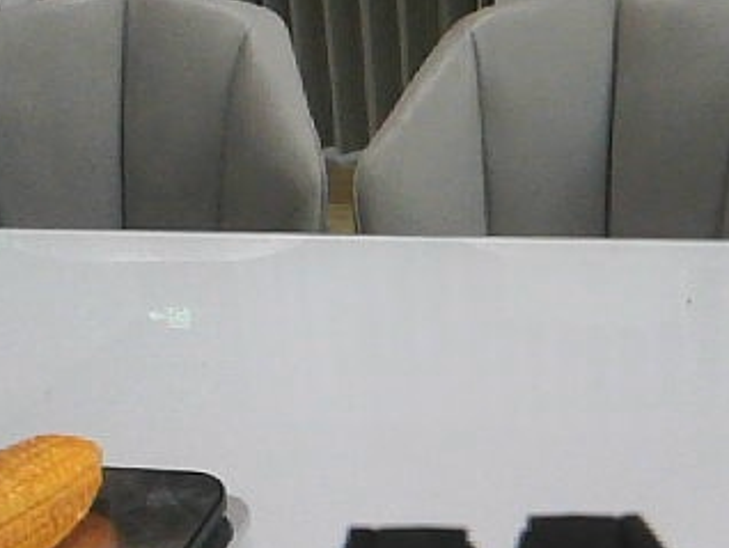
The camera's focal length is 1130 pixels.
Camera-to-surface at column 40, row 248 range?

37.0 inches

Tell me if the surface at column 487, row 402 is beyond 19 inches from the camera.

Yes

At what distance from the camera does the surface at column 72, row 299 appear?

32.3 inches

